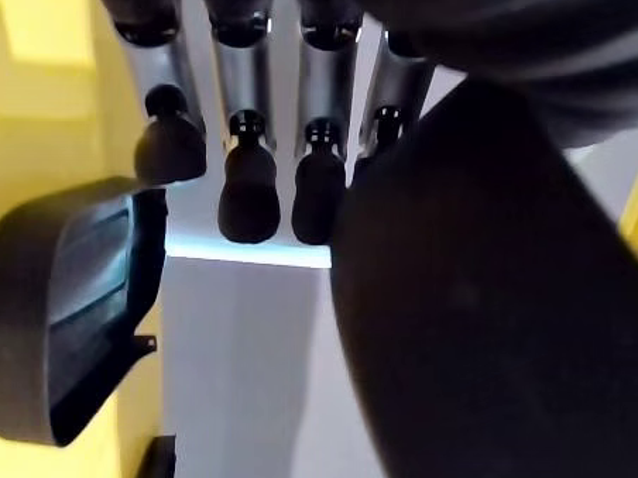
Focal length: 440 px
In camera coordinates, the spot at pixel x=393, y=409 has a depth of 7.6 centimeters.
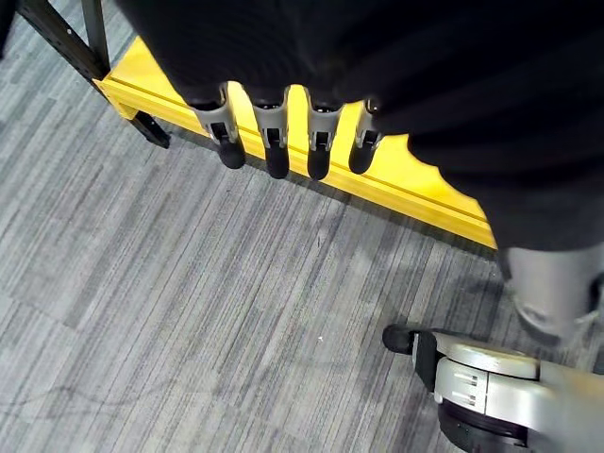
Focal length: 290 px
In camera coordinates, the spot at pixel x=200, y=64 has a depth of 7.4 centimeters.
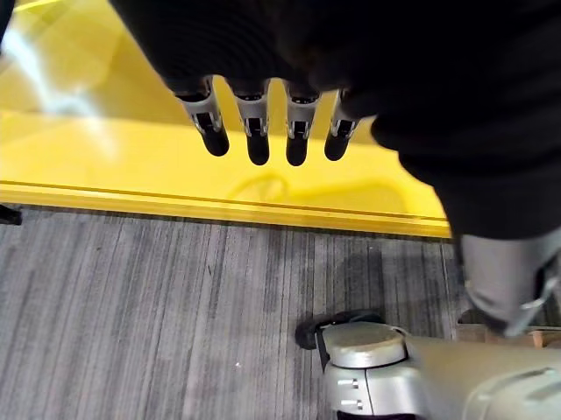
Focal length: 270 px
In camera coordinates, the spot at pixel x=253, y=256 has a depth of 58.6 centimeters.
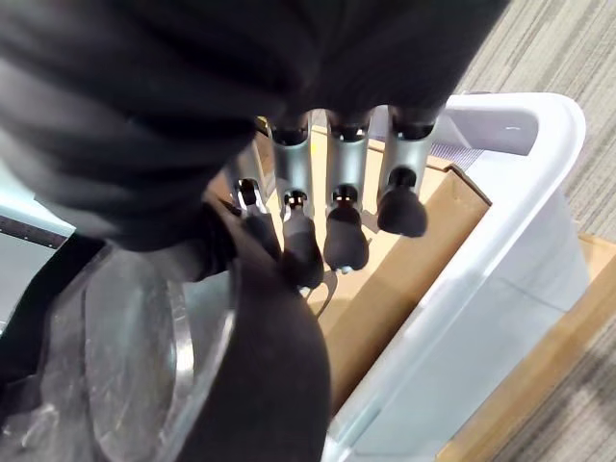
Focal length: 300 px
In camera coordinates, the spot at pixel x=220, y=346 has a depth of 8.6 centimeters.
